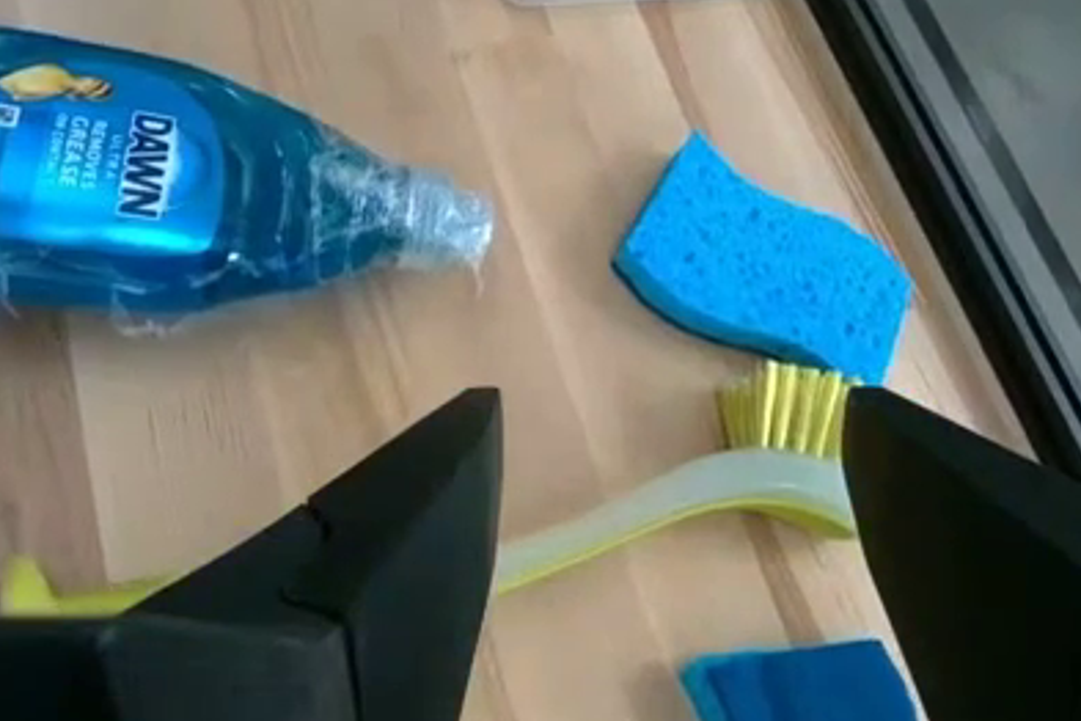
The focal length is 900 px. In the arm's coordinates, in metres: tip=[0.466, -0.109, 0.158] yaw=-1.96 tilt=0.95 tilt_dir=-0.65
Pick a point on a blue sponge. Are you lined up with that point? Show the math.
Blue sponge: pixel (766, 282)
Where the gripper would land if lowered vertically: (441, 634)
Gap right in the image ≈ 0.102 m
Gap up in the image ≈ 0.121 m
Image right, in the arm's axes = (cos(yaw), sin(yaw)) = (cos(-1.96), sin(-1.96)) = (-0.379, -0.925)
Image up, in the arm's axes = (-sin(yaw), cos(yaw)) = (0.925, -0.379)
Move = gap right * image right + gap up * image up = 0.102 * (-0.379, -0.925) + 0.121 * (0.925, -0.379) = (0.073, -0.140) m
Target = tip + move = (0.466, -0.109) + (0.073, -0.140) = (0.539, -0.249) m
Length of the move = sqrt(0.073^2 + (-0.140)^2) = 0.158 m
Lined up (within 0.02 m)? 0.158 >= 0.02, so no
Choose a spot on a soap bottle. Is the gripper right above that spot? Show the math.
Soap bottle: pixel (67, 171)
Where the gripper would land if lowered vertically: (441, 634)
Gap right in the image ≈ -0.109 m
Gap up in the image ≈ 0.090 m
Image right, in the arm's axes = (cos(yaw), sin(yaw)) = (cos(-1.96), sin(-1.96)) = (-0.379, -0.925)
Image up, in the arm's axes = (-sin(yaw), cos(yaw)) = (0.925, -0.379)
Move = gap right * image right + gap up * image up = -0.109 * (-0.379, -0.925) + 0.090 * (0.925, -0.379) = (0.125, 0.067) m
Target = tip + move = (0.466, -0.109) + (0.125, 0.067) = (0.591, -0.042) m
Length of the move = sqrt(0.125^2 + 0.067^2) = 0.142 m
Lined up (within 0.02 m)? 0.142 >= 0.02, so no
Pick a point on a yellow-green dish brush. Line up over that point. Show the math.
Yellow-green dish brush: pixel (628, 515)
Where the gripper would land if lowered vertically: (441, 634)
Gap right in the image ≈ 0.048 m
Gap up in the image ≈ 0.033 m
Image right, in the arm's axes = (cos(yaw), sin(yaw)) = (cos(-1.96), sin(-1.96)) = (-0.379, -0.925)
Image up, in the arm's axes = (-sin(yaw), cos(yaw)) = (0.925, -0.379)
Move = gap right * image right + gap up * image up = 0.048 * (-0.379, -0.925) + 0.033 * (0.925, -0.379) = (0.012, -0.057) m
Target = tip + move = (0.466, -0.109) + (0.012, -0.057) = (0.478, -0.166) m
Length of the move = sqrt(0.012^2 + (-0.057)^2) = 0.058 m
Already lined up (within 0.02 m)? 0.058 >= 0.02, so no
